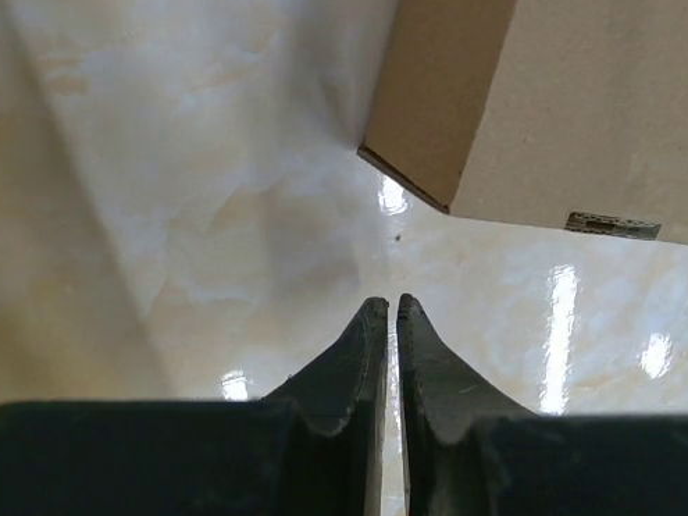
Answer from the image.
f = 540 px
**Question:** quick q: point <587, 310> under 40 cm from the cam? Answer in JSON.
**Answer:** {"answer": true}

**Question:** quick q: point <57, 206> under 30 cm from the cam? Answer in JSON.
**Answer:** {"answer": true}

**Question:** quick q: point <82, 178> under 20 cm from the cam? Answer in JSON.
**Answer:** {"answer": true}

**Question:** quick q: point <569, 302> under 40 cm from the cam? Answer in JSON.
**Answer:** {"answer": true}

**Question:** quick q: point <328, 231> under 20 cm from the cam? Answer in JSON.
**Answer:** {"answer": true}

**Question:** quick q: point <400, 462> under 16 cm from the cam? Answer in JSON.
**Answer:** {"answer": false}

